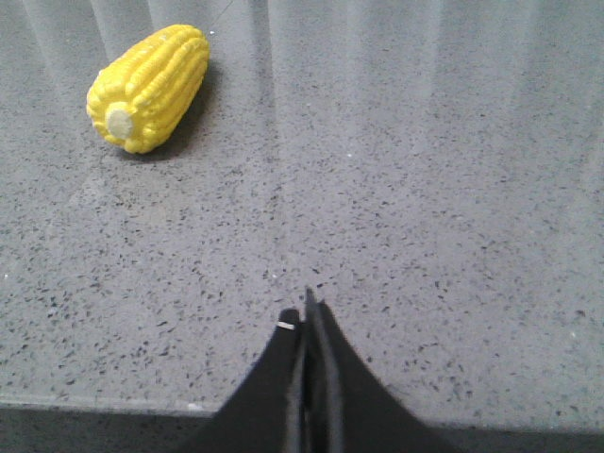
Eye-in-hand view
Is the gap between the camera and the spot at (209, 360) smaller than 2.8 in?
No.

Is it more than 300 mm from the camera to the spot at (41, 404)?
No.

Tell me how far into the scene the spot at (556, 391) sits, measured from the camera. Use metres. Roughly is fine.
0.15

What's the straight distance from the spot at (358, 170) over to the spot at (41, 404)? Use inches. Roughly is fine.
7

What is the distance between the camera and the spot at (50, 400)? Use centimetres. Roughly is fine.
15

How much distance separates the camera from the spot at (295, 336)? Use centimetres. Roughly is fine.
10

